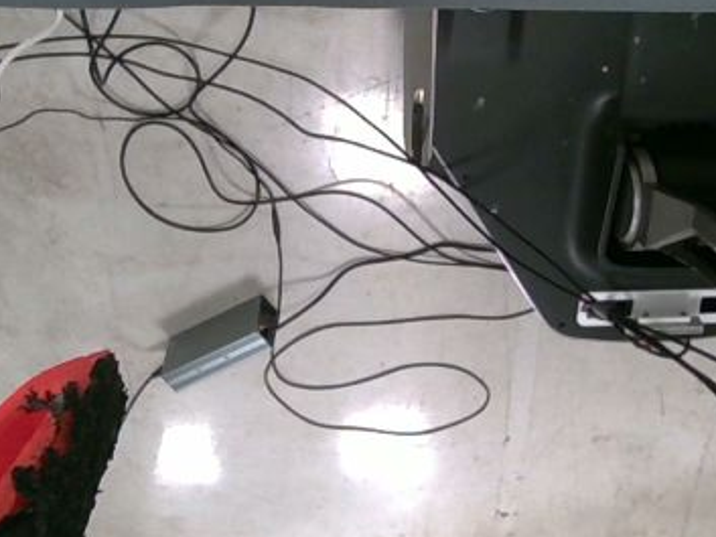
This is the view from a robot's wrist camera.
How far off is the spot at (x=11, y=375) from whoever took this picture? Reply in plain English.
I'd estimate 5.4 ft.
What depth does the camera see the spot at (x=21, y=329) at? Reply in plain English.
Roughly 5.2 ft from the viewpoint.
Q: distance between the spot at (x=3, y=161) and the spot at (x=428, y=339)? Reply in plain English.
Around 2.8 ft, point to point.
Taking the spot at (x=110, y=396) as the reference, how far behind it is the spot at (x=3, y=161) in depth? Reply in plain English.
by 4.1 ft
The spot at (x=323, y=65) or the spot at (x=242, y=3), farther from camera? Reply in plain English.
The farther one is the spot at (x=323, y=65).
